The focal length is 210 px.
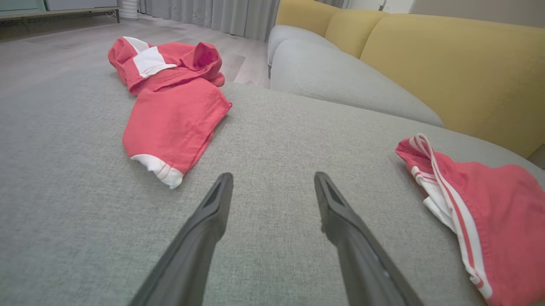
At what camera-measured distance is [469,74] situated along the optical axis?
68.9 centimetres

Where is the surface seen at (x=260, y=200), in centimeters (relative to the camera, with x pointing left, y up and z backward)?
(1.1, -3.3, -18.0)

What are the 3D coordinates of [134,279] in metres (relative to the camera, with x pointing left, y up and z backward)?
(0.083, -0.070, -0.121)

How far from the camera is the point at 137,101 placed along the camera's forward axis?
23.1 centimetres

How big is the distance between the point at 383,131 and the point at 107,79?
443mm

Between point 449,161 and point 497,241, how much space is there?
9.3 centimetres

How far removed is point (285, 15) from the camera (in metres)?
2.449

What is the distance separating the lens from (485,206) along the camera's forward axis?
0.187 metres

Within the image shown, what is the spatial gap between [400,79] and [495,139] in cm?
52.9

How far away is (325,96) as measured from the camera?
2.045 feet

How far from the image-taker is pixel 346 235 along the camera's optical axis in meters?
0.073

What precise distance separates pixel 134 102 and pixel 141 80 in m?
0.032

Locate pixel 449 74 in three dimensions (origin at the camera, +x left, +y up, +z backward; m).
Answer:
(-0.676, 0.341, -0.768)

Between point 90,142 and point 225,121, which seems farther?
point 225,121

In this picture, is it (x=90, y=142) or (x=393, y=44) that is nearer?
(x=90, y=142)

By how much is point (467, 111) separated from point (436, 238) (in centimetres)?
74.4

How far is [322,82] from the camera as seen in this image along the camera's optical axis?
661 mm

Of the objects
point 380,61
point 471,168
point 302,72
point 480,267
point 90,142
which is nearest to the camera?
point 480,267

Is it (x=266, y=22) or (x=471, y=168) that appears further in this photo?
(x=266, y=22)

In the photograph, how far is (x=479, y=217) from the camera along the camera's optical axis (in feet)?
0.591

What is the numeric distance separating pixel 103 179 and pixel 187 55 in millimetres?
229

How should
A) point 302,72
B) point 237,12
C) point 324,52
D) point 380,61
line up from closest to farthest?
point 302,72 → point 324,52 → point 380,61 → point 237,12

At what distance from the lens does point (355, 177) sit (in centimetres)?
22.9
